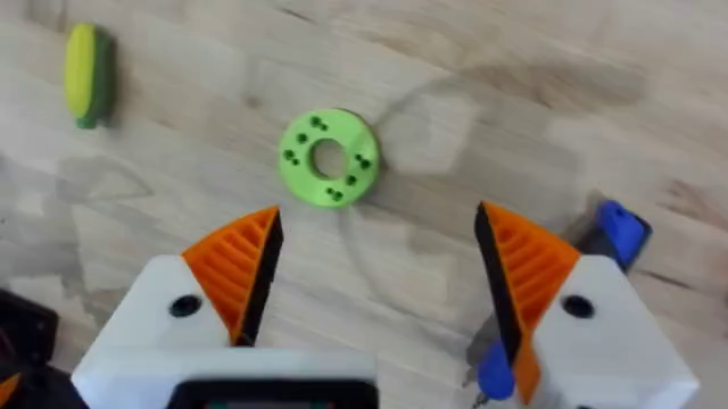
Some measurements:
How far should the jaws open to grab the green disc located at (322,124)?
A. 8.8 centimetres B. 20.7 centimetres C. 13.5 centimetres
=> A
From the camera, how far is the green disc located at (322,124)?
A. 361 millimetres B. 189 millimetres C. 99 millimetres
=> A
